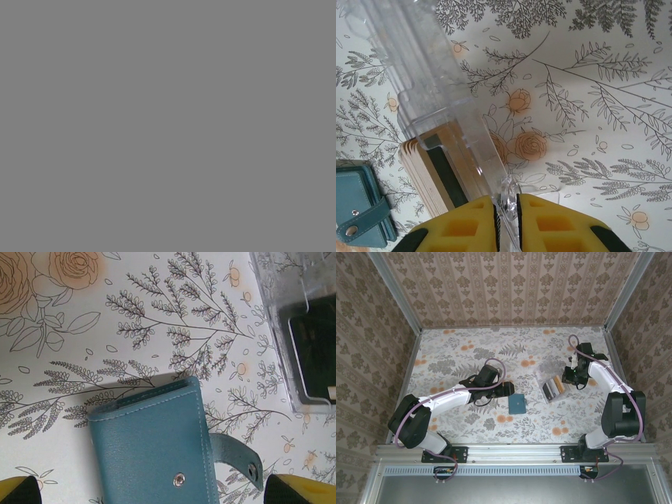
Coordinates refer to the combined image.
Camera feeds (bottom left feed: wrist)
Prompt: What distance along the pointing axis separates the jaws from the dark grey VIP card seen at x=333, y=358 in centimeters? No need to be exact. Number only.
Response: 15

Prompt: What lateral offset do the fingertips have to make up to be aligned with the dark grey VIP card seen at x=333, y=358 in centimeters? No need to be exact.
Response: right by 14

